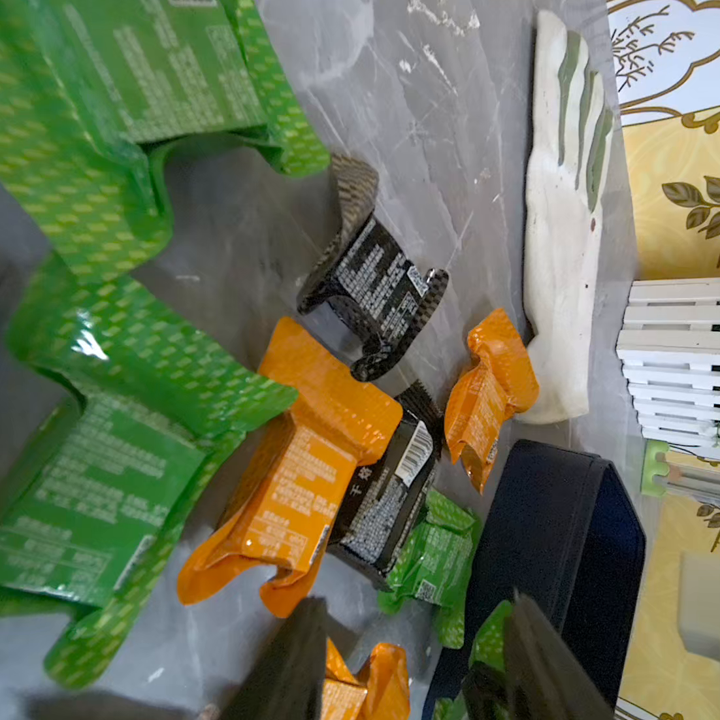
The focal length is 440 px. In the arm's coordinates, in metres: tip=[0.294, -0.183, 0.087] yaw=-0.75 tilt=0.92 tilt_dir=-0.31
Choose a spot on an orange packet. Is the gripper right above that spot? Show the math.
Orange packet: at (363, 701)
Going straight down, the gripper lands at: (248, 530)
Error right in the image ≈ 0.048 m
Error up in the image ≈ -0.088 m
Image right, in the arm's axes = (cos(yaw), sin(yaw)) = (cos(-0.75), sin(-0.75)) = (0.732, -0.682)
Image up, in the arm's axes = (-sin(yaw), cos(yaw)) = (0.682, 0.732)
Move = error right * image right + error up * image up = 0.048 * (0.732, -0.682) + (-0.088) * (0.682, 0.732) = (-0.025, -0.097) m
Goal = tip + move = (0.294, -0.183) + (-0.025, -0.097) = (0.269, -0.280) m
Length of the move = sqrt((-0.025)^2 + (-0.097)^2) = 0.100 m
Lined up (within 0.02 m)? 0.100 >= 0.02, so no
